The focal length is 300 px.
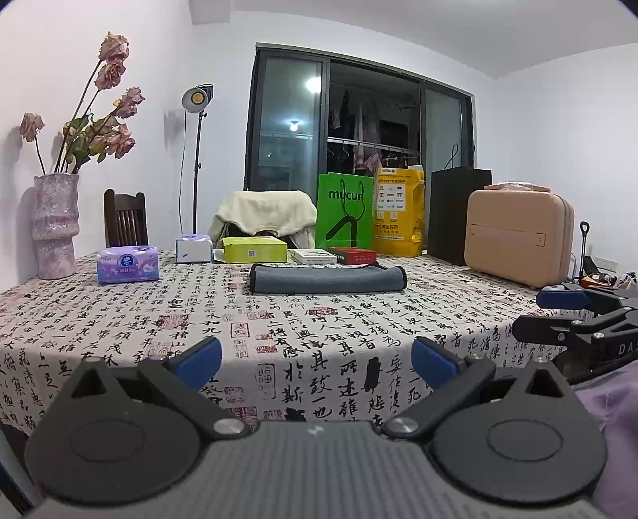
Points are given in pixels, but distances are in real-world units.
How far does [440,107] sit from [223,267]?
3.01m

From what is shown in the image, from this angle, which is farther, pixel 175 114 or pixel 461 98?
pixel 461 98

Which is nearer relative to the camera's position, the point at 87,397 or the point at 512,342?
the point at 87,397

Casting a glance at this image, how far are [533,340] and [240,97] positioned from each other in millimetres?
2508

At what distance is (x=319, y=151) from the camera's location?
2442 millimetres

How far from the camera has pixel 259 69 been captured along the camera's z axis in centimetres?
213.3

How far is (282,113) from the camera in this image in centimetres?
231.2

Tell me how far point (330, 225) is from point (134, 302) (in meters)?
0.68

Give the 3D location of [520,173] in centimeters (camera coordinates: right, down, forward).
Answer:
(224.3, -103.1, 262.0)

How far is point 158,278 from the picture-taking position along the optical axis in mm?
552

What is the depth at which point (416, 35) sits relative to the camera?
7.555 feet

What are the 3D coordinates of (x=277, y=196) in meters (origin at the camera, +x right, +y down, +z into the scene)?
(-0.243, -0.431, 1.777)

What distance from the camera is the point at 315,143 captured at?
2.44 m

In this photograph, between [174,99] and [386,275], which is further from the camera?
[174,99]

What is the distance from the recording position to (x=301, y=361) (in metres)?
0.30

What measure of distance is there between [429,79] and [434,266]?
2.64m

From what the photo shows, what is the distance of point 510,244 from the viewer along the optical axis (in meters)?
0.65
